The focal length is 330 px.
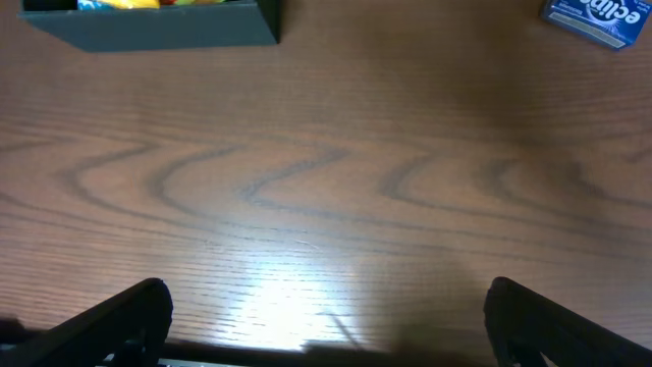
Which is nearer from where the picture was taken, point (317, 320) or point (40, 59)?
point (317, 320)

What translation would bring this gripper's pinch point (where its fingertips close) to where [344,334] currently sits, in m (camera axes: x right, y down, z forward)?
(0.021, 0.113, 0.225)

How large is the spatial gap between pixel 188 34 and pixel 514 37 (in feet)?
1.004

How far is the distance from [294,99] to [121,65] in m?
0.186

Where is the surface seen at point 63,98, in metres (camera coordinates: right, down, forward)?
(-0.274, -0.088, 0.346)

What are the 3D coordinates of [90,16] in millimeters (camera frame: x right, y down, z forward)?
(-188, -133, 264)

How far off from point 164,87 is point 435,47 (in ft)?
0.897

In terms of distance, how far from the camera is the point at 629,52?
0.994 feet

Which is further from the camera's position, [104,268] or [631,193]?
[104,268]

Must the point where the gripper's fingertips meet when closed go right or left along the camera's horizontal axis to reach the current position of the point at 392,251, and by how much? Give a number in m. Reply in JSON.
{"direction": "right", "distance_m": 0.067}

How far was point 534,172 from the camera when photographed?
0.308 metres

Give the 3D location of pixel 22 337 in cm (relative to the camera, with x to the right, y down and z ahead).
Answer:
(-31.7, 16.4, 34.6)

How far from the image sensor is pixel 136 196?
0.338 metres

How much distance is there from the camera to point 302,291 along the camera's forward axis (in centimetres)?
32.4

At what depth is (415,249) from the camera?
0.316m

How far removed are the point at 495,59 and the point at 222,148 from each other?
0.913ft

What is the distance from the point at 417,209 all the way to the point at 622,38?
9.04 inches

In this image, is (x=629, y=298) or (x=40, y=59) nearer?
(x=629, y=298)

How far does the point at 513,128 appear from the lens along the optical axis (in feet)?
1.018

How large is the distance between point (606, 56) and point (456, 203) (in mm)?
193

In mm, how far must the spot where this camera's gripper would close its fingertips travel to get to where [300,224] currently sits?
231

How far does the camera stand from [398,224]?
1.041ft

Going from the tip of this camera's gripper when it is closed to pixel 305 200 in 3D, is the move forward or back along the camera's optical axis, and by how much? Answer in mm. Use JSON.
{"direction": "forward", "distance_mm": 230}

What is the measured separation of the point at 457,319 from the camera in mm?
312

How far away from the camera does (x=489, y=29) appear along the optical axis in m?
0.313
